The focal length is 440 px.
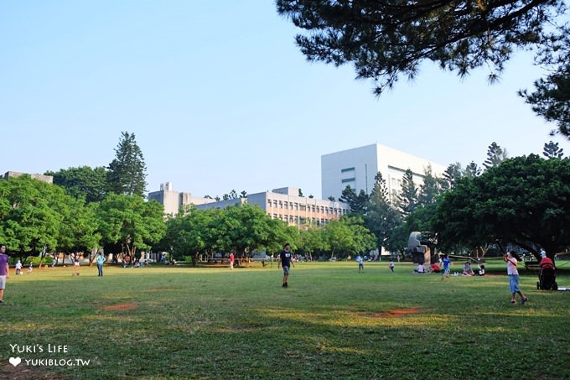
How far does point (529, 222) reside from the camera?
25.3 metres

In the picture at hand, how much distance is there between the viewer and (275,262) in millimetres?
58844

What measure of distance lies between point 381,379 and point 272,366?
139 cm

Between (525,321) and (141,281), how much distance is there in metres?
18.2

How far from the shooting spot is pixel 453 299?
12.5 meters

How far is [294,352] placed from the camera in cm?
626

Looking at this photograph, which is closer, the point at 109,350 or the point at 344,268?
the point at 109,350

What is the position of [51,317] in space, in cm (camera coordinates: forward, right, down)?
(960, -513, 280)

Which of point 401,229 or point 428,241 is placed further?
point 401,229

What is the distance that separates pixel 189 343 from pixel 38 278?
23.8m

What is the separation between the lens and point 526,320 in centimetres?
888

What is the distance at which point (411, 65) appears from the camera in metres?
10.2

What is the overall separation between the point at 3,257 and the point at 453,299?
13124 millimetres

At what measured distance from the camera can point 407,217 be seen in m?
61.2

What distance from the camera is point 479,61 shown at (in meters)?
10.7

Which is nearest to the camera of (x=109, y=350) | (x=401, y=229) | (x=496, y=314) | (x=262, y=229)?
(x=109, y=350)

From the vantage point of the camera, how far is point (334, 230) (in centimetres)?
7475

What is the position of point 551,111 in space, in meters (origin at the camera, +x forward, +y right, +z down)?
(11.62, 7.07, -2.09)

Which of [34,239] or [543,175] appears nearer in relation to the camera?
[543,175]

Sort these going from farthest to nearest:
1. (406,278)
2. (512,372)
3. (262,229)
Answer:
(262,229) → (406,278) → (512,372)

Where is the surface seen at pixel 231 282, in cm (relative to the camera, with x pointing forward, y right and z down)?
(2094, -255, 442)

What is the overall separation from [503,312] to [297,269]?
29.0 m

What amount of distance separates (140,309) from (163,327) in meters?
3.02
